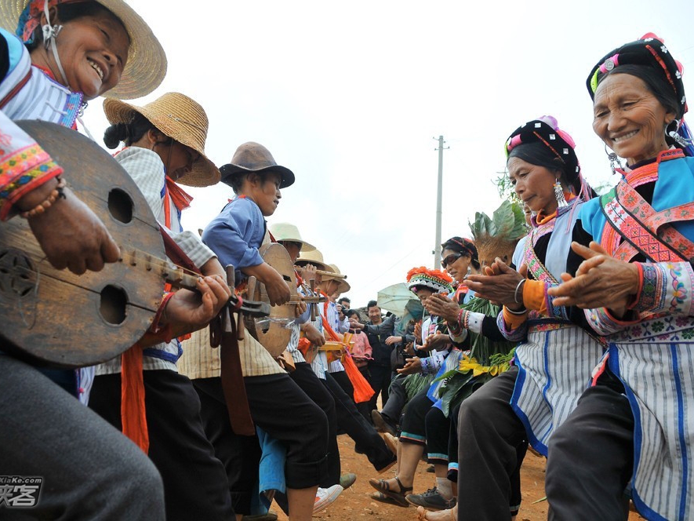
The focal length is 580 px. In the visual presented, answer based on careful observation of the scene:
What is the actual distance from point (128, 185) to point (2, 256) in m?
0.67

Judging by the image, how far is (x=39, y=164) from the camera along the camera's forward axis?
4.75ft

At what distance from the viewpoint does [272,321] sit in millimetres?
4265

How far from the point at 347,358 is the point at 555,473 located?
540 cm

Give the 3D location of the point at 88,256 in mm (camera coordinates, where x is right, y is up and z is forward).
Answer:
(-698, 9, 1564)

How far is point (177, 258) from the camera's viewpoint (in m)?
2.57

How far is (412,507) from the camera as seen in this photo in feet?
19.1

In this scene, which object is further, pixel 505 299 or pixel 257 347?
pixel 257 347

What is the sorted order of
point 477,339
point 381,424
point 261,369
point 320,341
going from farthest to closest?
point 381,424
point 320,341
point 477,339
point 261,369

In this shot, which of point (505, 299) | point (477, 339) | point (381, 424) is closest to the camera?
point (505, 299)

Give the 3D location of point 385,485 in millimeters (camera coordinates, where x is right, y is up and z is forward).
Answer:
(374, -2192, 5706)

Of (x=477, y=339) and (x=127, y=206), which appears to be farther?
(x=477, y=339)

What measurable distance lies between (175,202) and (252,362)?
1214 mm

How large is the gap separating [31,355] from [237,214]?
2559mm

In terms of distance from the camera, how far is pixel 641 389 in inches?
88.1

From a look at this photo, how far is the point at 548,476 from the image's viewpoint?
2.24 metres

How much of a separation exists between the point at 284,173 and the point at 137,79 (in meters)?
1.77

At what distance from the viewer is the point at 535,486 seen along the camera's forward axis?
6533 mm

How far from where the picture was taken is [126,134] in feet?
10.6

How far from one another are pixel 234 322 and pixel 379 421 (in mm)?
6473

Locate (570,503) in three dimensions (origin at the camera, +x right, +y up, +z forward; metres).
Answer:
(0.81, -0.88, 2.12)

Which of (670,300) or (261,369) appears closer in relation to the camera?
(670,300)

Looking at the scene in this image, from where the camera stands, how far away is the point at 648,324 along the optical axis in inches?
90.9
